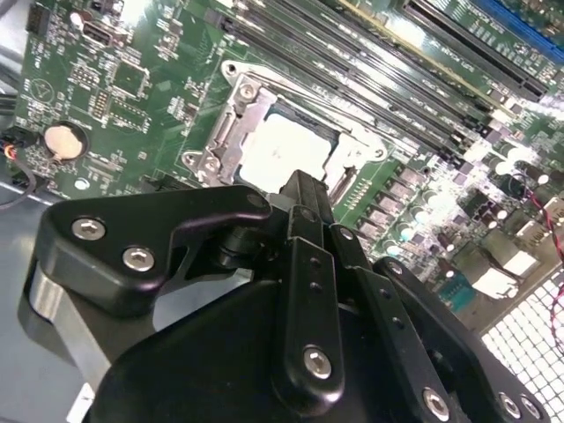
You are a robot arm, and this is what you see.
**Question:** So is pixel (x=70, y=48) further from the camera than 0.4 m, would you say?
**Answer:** No

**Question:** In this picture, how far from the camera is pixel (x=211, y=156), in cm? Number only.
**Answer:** 20.0

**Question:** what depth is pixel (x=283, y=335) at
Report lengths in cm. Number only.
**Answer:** 6.7

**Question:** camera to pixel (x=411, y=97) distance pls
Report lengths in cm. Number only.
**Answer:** 18.7

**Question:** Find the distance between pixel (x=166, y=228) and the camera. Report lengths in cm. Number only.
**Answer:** 8.1

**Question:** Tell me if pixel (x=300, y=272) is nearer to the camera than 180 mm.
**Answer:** Yes

